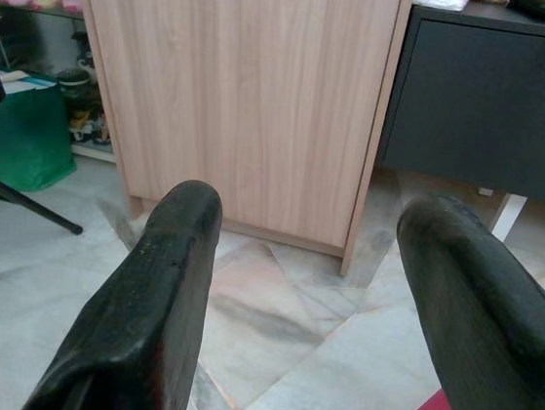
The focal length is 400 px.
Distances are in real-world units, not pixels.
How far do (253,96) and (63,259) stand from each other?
0.590m

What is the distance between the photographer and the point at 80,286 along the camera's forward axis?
869 mm

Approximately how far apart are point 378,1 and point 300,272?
0.601m

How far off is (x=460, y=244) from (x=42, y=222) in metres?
1.135

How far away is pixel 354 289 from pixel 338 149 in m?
0.351

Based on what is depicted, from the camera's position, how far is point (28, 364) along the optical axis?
0.732 metres

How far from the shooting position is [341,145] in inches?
28.95

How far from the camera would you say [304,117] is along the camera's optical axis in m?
0.723

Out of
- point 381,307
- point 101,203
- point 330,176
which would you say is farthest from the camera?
point 101,203

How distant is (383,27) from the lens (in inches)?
23.26

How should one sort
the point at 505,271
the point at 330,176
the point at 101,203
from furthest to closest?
1. the point at 101,203
2. the point at 330,176
3. the point at 505,271

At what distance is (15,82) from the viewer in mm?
1092

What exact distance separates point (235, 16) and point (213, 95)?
0.157m

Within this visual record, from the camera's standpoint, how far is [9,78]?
1.109 meters

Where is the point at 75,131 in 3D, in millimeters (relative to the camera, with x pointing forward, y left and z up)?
(1244, 622, 233)

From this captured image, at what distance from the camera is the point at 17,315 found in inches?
31.89

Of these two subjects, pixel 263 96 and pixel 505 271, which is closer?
pixel 505 271

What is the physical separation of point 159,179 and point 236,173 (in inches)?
8.02

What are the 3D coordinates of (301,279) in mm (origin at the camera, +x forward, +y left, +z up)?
(921, -69, -174)

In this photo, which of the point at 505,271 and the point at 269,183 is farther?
the point at 269,183

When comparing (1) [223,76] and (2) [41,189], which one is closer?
(1) [223,76]

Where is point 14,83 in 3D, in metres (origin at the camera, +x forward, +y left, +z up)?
(1.083, 0.713, 0.335)

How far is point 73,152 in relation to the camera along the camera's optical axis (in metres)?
1.258
